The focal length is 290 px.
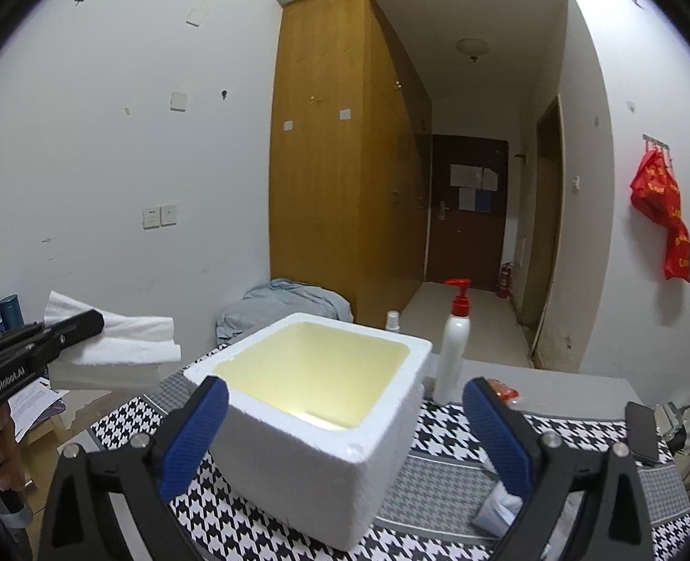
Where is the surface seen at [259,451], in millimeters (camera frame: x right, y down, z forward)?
(-63, 126, 179)

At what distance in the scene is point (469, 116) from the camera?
10.284 feet

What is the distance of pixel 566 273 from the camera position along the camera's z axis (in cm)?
143.1

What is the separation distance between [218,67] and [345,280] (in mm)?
1371

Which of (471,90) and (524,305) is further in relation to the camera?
(471,90)

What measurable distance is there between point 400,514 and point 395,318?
293 mm

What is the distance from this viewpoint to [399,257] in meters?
2.423

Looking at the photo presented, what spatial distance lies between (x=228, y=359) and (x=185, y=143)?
1.219 metres

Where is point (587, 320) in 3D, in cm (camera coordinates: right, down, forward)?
(121.9, 18.0, 105.1)

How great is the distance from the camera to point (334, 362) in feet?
1.074

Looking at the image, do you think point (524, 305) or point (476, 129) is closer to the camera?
point (524, 305)

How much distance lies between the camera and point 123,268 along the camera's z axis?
0.881m

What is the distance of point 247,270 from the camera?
1586mm

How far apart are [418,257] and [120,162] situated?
3047mm

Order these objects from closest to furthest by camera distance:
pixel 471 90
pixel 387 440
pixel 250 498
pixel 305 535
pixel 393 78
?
1. pixel 387 440
2. pixel 305 535
3. pixel 250 498
4. pixel 393 78
5. pixel 471 90

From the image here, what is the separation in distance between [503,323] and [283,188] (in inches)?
93.79

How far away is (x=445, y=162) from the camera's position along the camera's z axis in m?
3.446

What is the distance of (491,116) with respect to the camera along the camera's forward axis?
9.878ft

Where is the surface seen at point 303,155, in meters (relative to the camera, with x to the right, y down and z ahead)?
(-0.234, -0.705, 1.506)

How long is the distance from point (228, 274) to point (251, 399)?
1372 mm

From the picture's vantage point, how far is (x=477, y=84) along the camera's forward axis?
2.499m

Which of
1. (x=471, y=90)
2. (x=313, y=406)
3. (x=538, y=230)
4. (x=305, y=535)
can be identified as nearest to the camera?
(x=305, y=535)

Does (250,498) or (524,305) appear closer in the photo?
(250,498)
